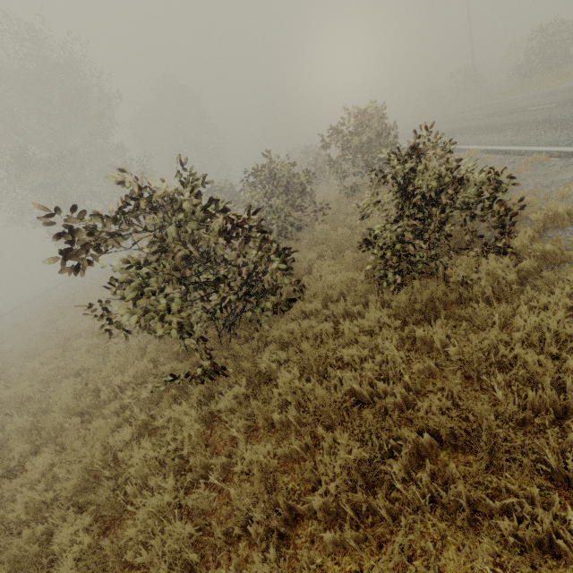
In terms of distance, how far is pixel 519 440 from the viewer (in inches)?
89.4

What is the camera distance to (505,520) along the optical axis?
2.14m

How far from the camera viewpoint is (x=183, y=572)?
2.82m

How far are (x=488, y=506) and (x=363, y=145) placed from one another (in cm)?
1301

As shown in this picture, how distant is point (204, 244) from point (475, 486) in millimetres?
5089

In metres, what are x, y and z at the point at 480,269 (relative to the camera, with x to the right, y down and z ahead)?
(3.08, -0.26, 4.55)

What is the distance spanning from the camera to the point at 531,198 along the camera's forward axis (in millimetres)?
6121

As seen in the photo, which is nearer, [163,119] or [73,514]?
[73,514]

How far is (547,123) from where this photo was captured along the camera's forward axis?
10.2 m

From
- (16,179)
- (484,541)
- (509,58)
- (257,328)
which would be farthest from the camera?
(509,58)

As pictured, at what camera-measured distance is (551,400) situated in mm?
2730

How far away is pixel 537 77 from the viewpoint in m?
21.2

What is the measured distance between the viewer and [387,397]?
11.2 ft

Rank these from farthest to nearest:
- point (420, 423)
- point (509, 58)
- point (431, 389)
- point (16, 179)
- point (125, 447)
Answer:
1. point (509, 58)
2. point (16, 179)
3. point (125, 447)
4. point (431, 389)
5. point (420, 423)

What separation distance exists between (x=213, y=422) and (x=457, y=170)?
5926 millimetres

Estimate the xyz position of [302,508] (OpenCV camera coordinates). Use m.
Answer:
(0.16, 2.23, 2.87)

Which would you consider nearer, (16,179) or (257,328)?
(257,328)

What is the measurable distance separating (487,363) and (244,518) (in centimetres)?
305

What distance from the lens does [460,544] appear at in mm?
2270

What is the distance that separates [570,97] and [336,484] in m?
17.6

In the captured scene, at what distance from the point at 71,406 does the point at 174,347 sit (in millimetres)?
2495

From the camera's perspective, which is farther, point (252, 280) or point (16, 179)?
point (16, 179)
